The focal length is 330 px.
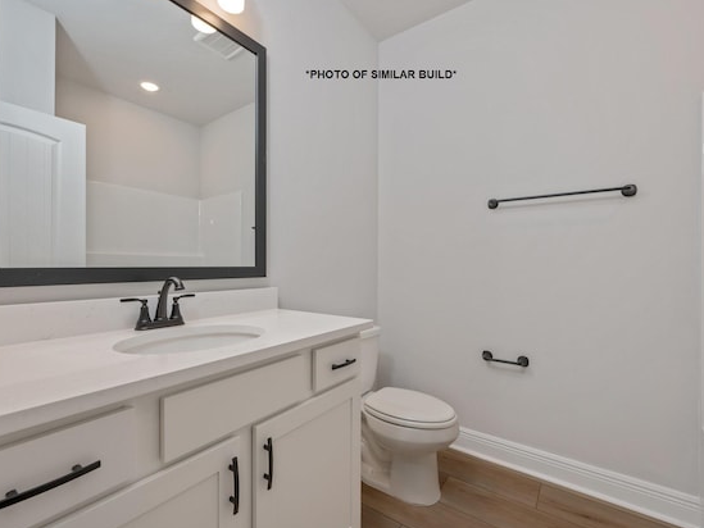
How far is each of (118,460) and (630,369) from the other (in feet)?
5.92

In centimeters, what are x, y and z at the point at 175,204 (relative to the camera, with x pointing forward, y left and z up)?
(117, 63, 21)

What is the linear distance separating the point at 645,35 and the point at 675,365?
1.36 metres

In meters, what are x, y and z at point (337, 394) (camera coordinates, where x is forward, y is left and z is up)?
(1.02, 0.04, -0.40)

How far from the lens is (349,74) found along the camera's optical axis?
1.93 m

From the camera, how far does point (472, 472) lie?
165 cm

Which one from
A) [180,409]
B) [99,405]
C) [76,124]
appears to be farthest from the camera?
[76,124]

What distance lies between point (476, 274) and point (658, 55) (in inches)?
45.7

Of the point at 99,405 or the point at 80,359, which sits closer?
the point at 99,405

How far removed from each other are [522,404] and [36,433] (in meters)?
1.83

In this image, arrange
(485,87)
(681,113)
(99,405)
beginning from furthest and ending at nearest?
1. (485,87)
2. (681,113)
3. (99,405)

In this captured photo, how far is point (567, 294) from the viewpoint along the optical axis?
62.1 inches

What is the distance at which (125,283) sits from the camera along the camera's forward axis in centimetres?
102

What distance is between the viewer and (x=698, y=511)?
1302mm

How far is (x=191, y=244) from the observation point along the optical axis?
1205 millimetres

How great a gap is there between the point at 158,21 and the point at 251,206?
69cm

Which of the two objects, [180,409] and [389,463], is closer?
[180,409]

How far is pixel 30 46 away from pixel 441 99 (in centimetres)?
179

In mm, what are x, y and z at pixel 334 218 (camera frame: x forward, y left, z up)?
(1805, 100, 247)

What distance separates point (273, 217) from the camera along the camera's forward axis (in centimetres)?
149

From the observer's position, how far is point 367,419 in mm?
1505

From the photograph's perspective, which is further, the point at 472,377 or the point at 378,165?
the point at 378,165

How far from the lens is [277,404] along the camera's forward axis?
82cm
